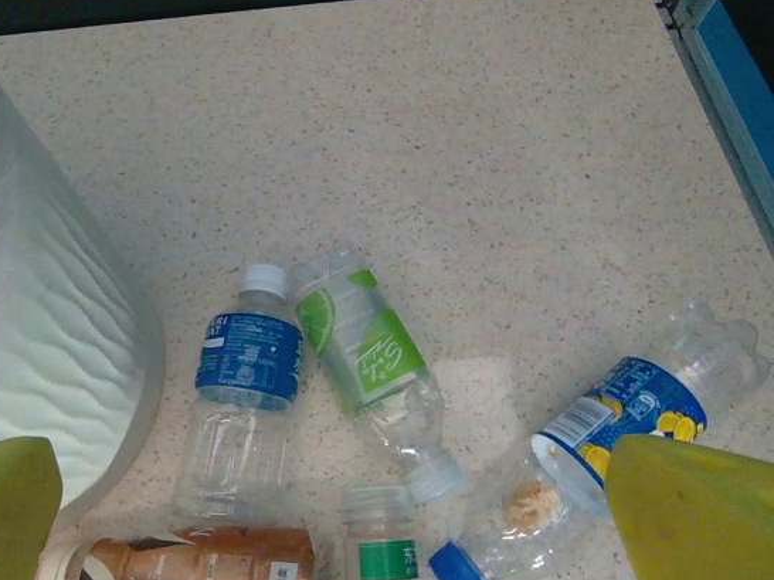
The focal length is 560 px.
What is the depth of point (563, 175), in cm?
44.0
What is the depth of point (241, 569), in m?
0.28
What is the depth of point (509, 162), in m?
0.45
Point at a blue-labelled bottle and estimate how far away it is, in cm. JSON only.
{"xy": [230, 480], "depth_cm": 30.2}
